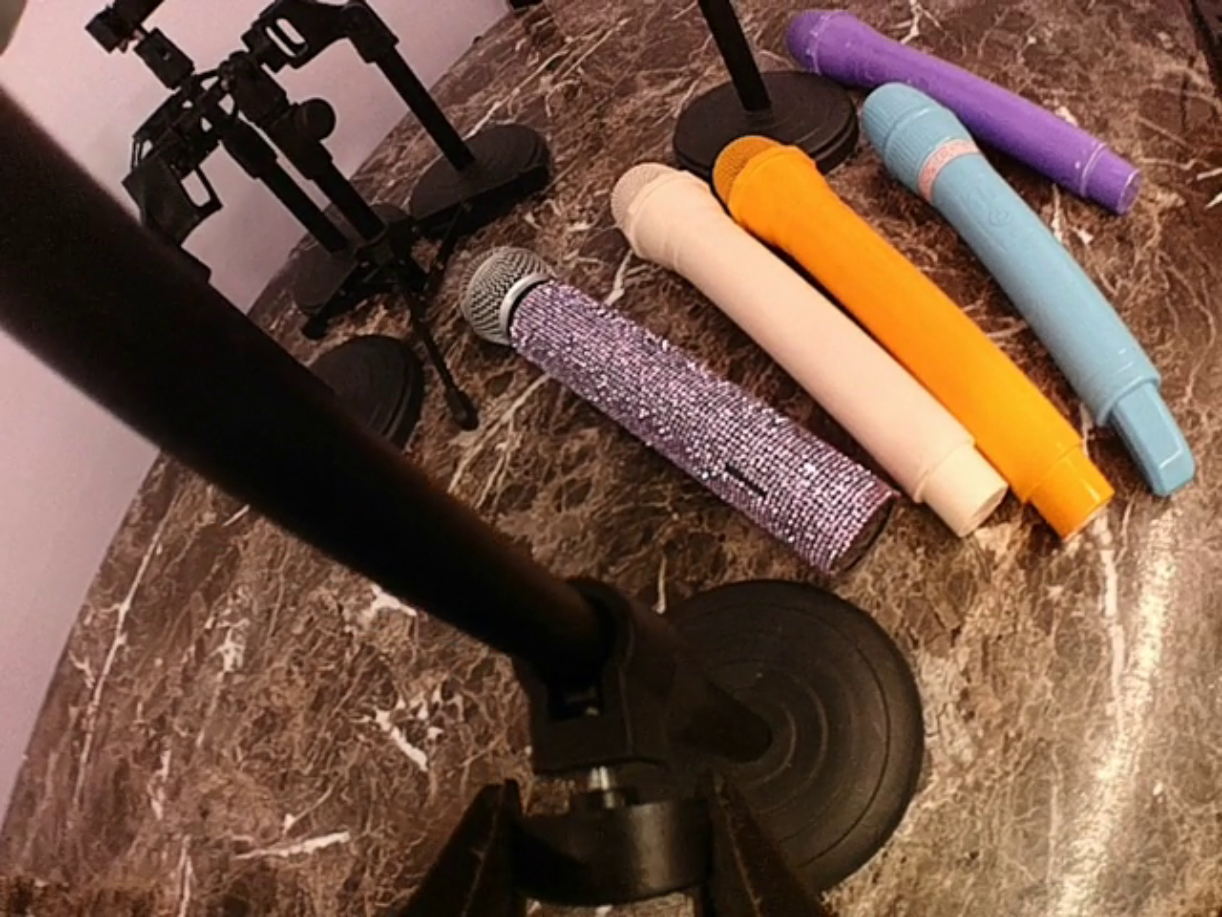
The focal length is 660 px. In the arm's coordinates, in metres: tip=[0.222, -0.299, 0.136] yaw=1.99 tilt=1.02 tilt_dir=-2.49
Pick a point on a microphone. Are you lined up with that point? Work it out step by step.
Microphone: pixel (804, 491)
Spot straight below the gripper: (745, 812)
Offset right in the image ≈ 0.035 m
Offset up in the image ≈ 0.095 m
Image right, in the arm's axes = (cos(yaw), sin(yaw)) = (cos(1.99), sin(1.99)) = (-0.407, 0.913)
Image up, in the arm's axes = (-sin(yaw), cos(yaw)) = (-0.913, -0.407)
Move = offset right × image right + offset up × image up = 0.035 × (-0.407, 0.913) + 0.095 × (-0.913, -0.407) = (-0.101, -0.007) m
Goal = tip + move = (0.222, -0.299) + (-0.101, -0.007) = (0.121, -0.306) m
Length of the move = √((-0.101)² + (-0.007)²) = 0.101 m
Lined up (within 0.02 m)? 0.101 ≥ 0.02, so no
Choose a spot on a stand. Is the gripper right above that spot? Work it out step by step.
Stand: pixel (799, 109)
Spot straight below the gripper: (745, 812)
Offset right in the image ≈ 0.084 m
Offset up in the image ≈ 0.334 m
Image right, in the arm's axes = (cos(yaw), sin(yaw)) = (cos(1.99), sin(1.99)) = (-0.407, 0.913)
Image up, in the arm's axes = (-sin(yaw), cos(yaw)) = (-0.913, -0.407)
Move = offset right × image right + offset up × image up = 0.084 × (-0.407, 0.913) + 0.334 × (-0.913, -0.407) = (-0.339, -0.059) m
Goal = tip + move = (0.222, -0.299) + (-0.339, -0.059) = (-0.117, -0.358) m
Length of the move = √((-0.339)² + (-0.059)²) = 0.344 m
Lined up (within 0.02 m)? 0.344 ≥ 0.02, so no
